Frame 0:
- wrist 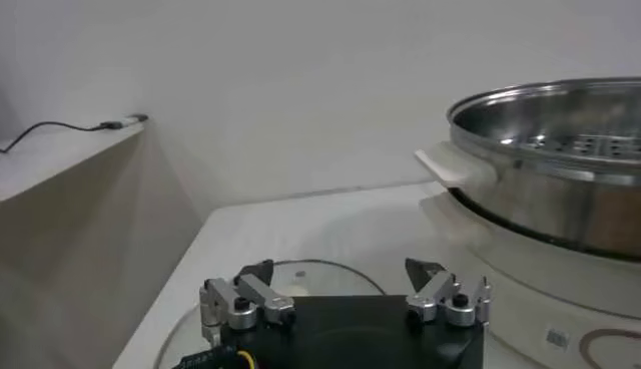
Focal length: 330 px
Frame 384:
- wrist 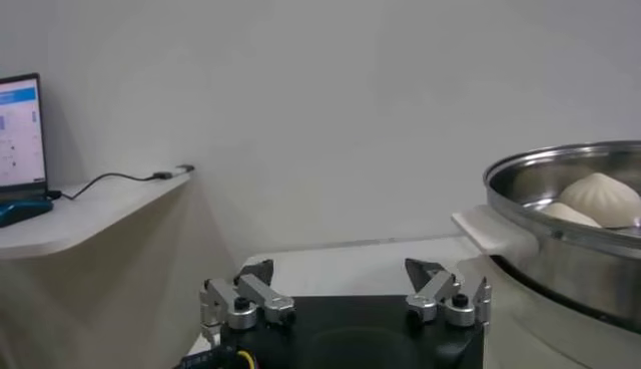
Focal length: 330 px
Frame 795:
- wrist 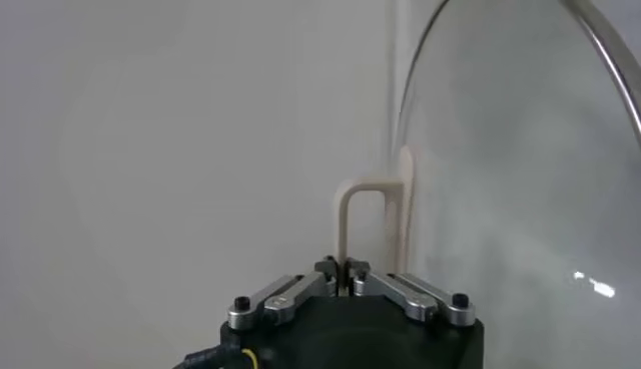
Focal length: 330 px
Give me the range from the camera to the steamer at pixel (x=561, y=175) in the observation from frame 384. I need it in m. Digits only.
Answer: 0.422
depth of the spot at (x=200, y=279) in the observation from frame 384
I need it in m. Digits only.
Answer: 0.794
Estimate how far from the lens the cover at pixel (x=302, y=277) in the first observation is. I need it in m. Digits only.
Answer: 0.481
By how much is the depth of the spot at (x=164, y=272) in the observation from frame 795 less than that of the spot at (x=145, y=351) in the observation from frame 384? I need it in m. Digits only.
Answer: 0.245
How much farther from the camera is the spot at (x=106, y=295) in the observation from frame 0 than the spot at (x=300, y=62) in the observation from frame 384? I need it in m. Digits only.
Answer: 0.207
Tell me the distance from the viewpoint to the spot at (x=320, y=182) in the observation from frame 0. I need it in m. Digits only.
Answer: 0.717
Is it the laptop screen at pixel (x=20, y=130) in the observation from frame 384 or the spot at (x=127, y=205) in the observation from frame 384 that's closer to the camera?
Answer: spot at (x=127, y=205) in the observation from frame 384
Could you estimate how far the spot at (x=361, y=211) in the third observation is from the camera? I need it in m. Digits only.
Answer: 0.595
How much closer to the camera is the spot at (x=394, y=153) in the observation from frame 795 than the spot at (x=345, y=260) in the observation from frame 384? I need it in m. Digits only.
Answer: 0.105
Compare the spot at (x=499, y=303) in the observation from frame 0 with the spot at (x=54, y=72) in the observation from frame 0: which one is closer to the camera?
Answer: spot at (x=499, y=303) in the observation from frame 0
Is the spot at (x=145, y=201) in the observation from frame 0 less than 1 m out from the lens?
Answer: Yes.
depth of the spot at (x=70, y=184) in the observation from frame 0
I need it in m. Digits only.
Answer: 0.724
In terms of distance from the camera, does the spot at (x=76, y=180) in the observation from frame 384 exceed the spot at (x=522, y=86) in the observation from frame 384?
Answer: Yes.
